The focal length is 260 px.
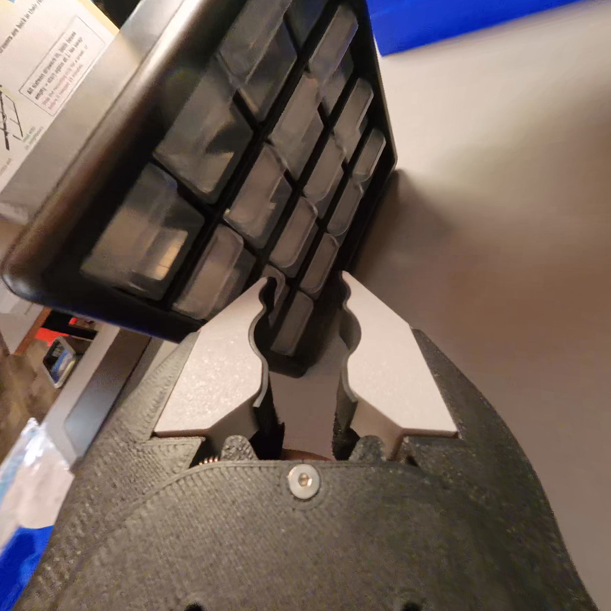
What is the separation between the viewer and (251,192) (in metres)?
0.159

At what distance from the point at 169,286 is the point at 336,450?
0.184 metres

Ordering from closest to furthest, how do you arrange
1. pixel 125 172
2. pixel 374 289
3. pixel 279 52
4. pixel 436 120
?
1. pixel 125 172
2. pixel 279 52
3. pixel 374 289
4. pixel 436 120

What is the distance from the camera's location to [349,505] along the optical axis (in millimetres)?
47

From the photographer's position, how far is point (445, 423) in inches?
2.54

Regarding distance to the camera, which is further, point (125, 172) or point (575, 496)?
point (575, 496)

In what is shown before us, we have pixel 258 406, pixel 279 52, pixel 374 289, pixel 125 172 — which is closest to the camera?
pixel 258 406

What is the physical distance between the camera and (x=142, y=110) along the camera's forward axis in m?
0.099

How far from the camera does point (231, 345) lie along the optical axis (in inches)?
3.45

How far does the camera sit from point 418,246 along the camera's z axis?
0.254m

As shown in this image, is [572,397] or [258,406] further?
[572,397]

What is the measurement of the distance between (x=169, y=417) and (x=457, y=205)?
28.6 cm

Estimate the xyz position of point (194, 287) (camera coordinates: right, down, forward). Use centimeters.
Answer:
(-6.1, -1.0, 14.3)

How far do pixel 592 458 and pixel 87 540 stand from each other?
23.8 centimetres

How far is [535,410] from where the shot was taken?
0.569 ft

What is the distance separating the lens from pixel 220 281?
155 mm

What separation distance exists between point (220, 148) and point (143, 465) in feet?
0.469

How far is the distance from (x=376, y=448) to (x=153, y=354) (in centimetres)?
40.3

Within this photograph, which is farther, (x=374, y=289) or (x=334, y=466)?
(x=374, y=289)

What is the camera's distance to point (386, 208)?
287 millimetres

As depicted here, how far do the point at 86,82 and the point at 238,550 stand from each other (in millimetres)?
261

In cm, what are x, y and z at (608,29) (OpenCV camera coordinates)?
(28.2, -25.6, 24.4)

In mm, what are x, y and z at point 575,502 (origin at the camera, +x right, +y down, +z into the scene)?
(155, 113, 151)
